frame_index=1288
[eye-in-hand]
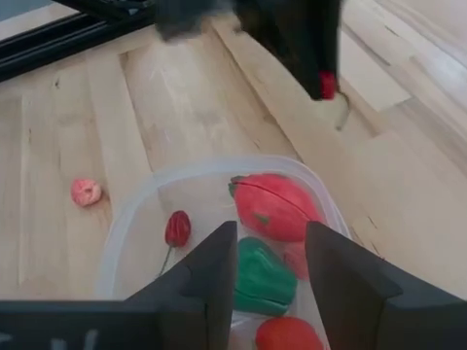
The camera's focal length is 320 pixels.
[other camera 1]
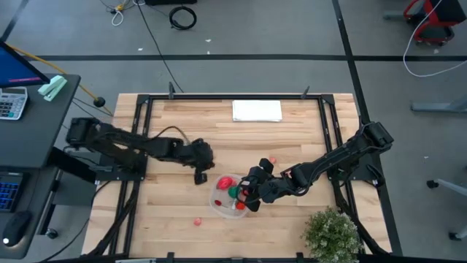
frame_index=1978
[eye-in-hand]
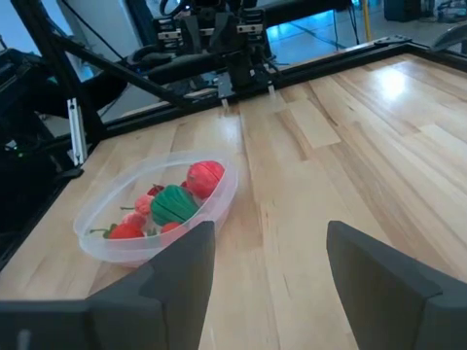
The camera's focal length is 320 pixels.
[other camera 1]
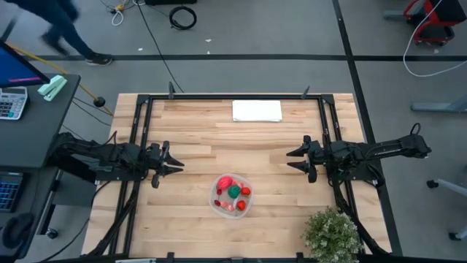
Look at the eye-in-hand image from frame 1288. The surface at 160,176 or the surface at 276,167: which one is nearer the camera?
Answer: the surface at 276,167
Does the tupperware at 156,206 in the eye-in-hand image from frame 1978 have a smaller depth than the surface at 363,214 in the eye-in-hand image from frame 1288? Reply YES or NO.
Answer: NO
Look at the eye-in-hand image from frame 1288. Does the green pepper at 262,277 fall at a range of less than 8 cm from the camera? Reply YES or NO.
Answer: NO
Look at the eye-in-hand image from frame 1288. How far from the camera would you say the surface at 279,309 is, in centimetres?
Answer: 19.7 cm
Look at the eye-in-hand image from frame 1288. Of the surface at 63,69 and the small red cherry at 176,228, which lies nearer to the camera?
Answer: the small red cherry at 176,228
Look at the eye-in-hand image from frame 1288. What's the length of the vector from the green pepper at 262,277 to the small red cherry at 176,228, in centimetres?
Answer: 8.9 cm
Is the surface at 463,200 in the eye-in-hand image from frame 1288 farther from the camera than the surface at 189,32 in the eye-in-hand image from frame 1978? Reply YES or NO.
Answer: NO
